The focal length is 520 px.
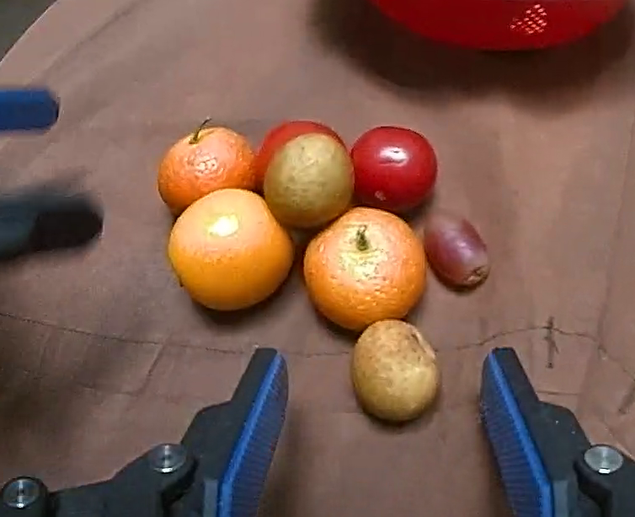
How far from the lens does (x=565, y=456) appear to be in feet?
0.249

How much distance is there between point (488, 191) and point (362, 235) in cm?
6.1

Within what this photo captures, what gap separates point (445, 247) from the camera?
159 mm

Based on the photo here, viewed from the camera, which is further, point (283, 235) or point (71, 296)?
point (71, 296)

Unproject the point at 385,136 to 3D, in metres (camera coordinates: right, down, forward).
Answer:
(0.022, -0.041, 0.170)

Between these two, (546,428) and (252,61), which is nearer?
(546,428)

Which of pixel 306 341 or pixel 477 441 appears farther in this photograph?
pixel 306 341

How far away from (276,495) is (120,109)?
0.201 meters

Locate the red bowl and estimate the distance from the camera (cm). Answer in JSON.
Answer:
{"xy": [550, 17], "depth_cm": 18.0}

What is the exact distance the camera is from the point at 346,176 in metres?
0.148

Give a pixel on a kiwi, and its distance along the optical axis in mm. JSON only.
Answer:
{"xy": [394, 368], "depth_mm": 132}

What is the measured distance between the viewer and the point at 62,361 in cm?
17.5

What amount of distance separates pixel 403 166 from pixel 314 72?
9.3 cm

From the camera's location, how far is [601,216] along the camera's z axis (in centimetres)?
16.5

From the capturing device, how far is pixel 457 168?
18.7cm

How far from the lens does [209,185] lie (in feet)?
0.562

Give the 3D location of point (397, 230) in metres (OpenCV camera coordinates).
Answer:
(0.023, -0.008, 0.150)

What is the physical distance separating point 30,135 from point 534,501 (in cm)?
28.8

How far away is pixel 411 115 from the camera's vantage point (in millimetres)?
206
